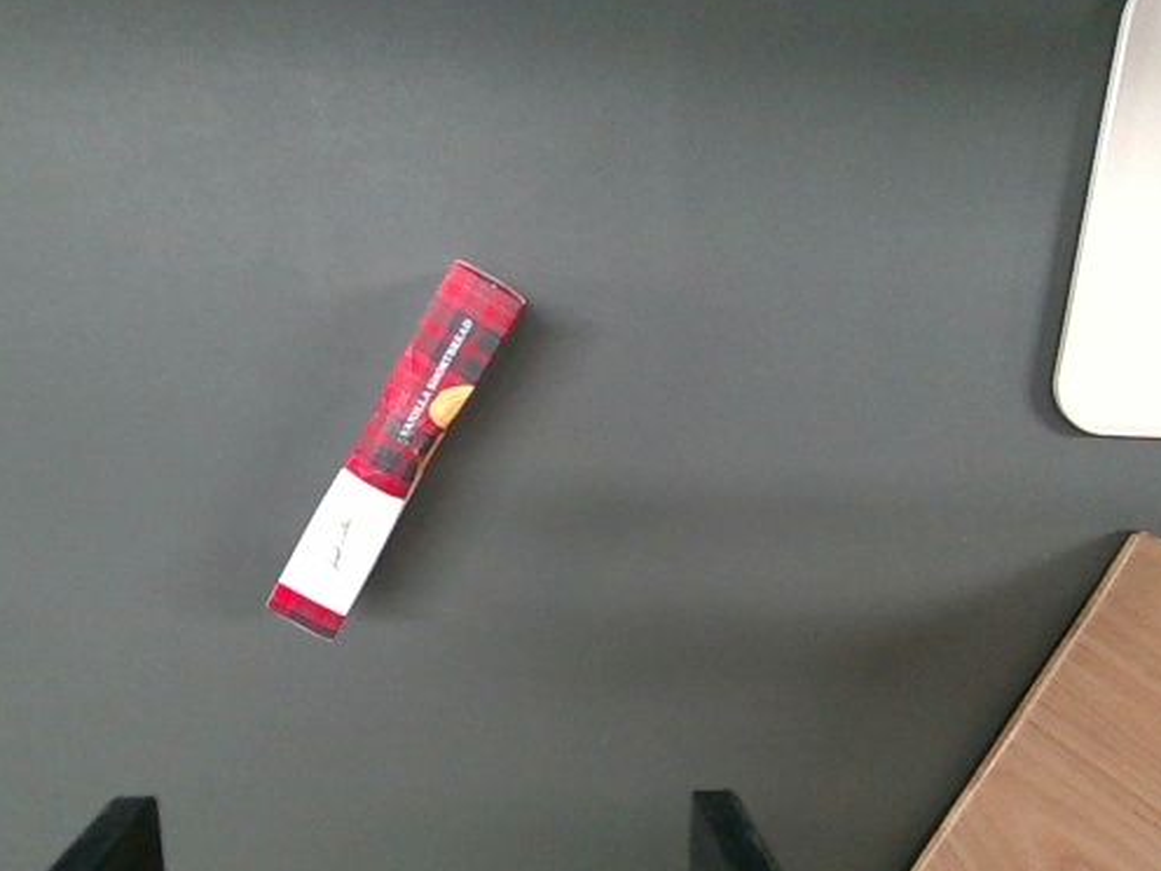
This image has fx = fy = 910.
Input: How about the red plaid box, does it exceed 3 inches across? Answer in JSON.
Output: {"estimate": false}
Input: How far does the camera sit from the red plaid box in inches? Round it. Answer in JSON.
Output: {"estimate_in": 18}
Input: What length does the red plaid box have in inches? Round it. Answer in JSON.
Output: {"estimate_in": 9}
